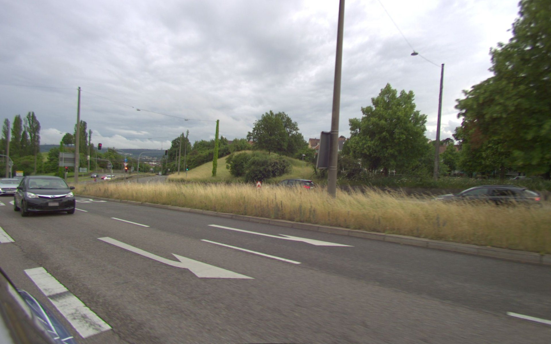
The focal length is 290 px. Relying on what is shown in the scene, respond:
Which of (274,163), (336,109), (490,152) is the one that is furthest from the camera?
(274,163)

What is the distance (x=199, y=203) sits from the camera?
13651 mm

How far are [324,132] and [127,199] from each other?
13.1 m

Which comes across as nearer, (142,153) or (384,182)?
(384,182)

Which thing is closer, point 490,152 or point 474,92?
point 474,92

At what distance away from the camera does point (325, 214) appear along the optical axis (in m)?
9.49

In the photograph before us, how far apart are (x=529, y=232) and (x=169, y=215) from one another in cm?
1154

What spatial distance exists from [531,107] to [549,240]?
10.3 ft

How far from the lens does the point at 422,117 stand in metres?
29.4

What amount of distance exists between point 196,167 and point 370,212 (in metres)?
71.2

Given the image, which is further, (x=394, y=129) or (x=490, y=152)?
(x=394, y=129)

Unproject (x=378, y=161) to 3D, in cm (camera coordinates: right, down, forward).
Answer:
(1141, -100, 3055)

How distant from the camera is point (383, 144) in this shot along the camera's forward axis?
2890cm

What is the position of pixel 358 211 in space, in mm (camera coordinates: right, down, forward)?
(2766, 1268, 9102)

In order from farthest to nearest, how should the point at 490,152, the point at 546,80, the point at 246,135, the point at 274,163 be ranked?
the point at 246,135, the point at 274,163, the point at 490,152, the point at 546,80

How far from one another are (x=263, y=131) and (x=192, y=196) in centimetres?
5757

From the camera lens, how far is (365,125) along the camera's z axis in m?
30.0

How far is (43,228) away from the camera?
27.0 feet

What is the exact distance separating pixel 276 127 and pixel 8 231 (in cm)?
5576

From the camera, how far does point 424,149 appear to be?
1122 inches

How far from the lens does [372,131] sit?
103 ft

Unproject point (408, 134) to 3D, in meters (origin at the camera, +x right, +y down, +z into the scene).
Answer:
(13.43, -3.53, 28.05)

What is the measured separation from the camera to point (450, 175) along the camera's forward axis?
27.2 metres
